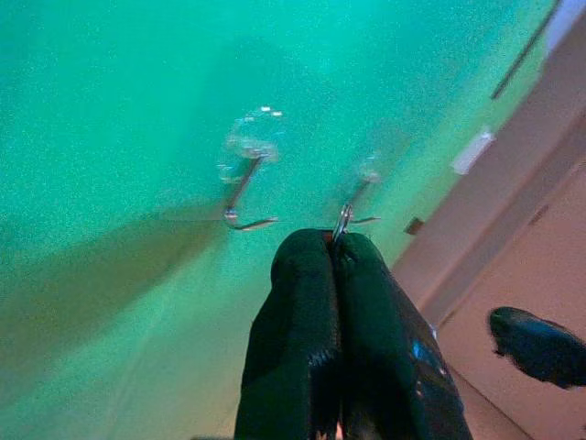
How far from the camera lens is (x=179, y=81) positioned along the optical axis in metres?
0.08

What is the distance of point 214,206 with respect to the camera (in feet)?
0.36

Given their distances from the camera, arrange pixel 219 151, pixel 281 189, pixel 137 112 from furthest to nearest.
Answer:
1. pixel 281 189
2. pixel 219 151
3. pixel 137 112

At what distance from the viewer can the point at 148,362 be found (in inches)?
5.47

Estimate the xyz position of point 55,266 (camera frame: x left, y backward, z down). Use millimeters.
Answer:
(53, -82, 10)

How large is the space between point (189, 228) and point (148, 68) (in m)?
0.05

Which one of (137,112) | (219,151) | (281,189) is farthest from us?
(281,189)

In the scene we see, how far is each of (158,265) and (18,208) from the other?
44mm

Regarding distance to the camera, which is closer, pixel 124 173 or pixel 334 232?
pixel 124 173

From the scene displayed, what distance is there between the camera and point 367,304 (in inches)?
2.68

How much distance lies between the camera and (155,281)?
11.2cm

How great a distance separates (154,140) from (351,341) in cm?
5.8

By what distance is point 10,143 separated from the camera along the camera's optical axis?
0.200 ft

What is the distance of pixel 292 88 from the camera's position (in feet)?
0.33

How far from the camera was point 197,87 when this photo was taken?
80 millimetres

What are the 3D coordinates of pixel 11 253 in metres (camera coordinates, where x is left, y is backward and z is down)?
(0.056, -0.073, 0.007)

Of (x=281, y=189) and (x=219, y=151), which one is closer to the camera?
(x=219, y=151)

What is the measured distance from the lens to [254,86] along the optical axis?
3.60 inches

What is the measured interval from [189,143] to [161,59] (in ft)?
0.07

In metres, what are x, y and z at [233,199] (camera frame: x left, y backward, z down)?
(0.019, -0.112, -0.006)

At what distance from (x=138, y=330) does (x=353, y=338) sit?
8.6 centimetres

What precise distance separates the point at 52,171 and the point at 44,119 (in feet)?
0.04
